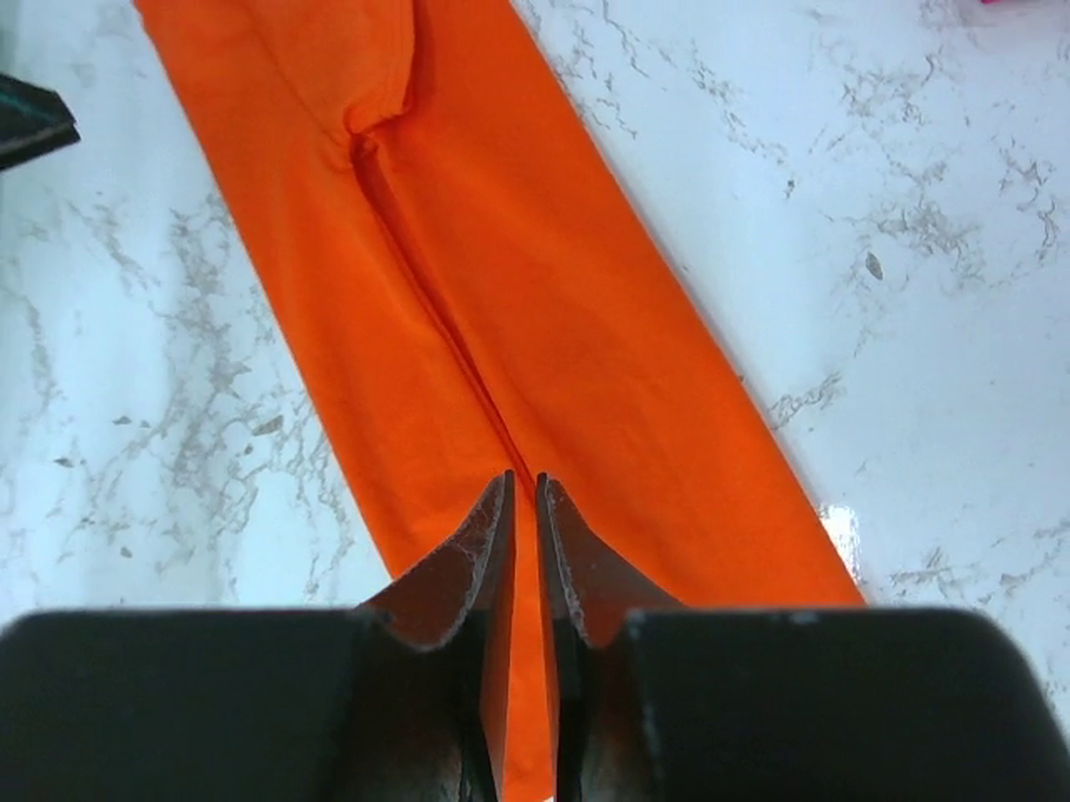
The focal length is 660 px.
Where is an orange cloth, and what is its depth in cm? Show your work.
Position in the image: (485, 316)
Edge pixels: (318, 411), (651, 242)
Apparent size = sqrt((651 - 318)**2 + (411 - 242)**2) = 373 px
Real size ~ 21.5 cm
Distance = focal length * real size / apparent size = 660 * 21.5 / 373 = 38.0 cm
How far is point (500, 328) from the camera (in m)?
0.356
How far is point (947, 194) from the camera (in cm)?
29.7
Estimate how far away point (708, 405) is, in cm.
32.3
